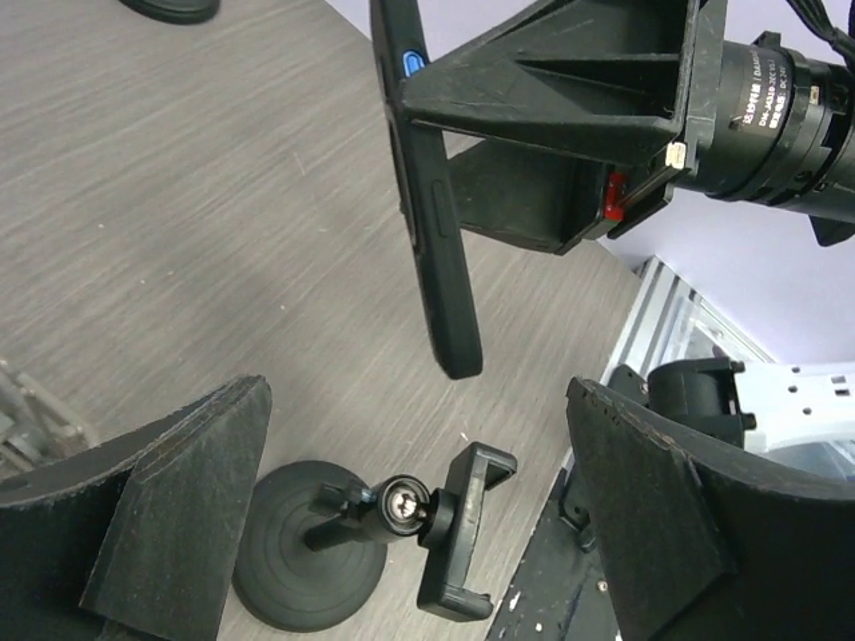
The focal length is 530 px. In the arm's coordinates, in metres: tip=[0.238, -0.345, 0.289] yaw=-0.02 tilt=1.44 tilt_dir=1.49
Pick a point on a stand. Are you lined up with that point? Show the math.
Stand: at (318, 530)
Spot straight below the gripper: (311, 487)
Gap right in the picture ≈ 0.029 m
Gap up in the picture ≈ -0.002 m
Picture right, in the arm's axes = (cos(yaw), sin(yaw)) = (cos(-0.02), sin(-0.02)) = (1.000, -0.020)
Picture up, in the arm's axes = (-sin(yaw), cos(yaw)) = (0.020, 1.000)
Move = gap right × picture right + gap up × picture up = 0.029 × (1.000, -0.020) + (-0.002) × (0.020, 1.000) = (0.029, -0.003) m
New position = tip + move = (0.238, -0.345) + (0.029, -0.003) = (0.267, -0.348) m
Length of the move = √(0.029² + (-0.003)²) = 0.029 m
Lined up (within 0.02 m)? 0.029 ≥ 0.02, so no
